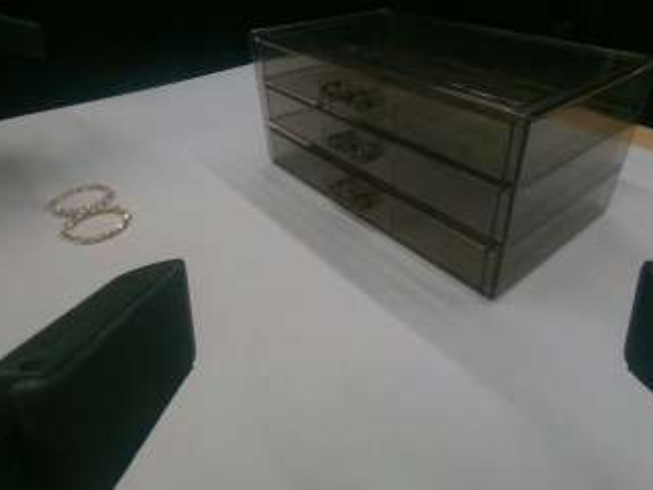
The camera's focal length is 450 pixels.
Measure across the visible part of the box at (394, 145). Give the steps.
Real size ≈ 25.8 cm
Opposite edges: (267, 123), (614, 185)
Size in pixels = √((614 − 267)² + (185 − 123)²) = 352 px
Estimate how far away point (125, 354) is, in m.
0.07
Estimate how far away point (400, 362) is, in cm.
21.4
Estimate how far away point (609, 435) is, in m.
0.18
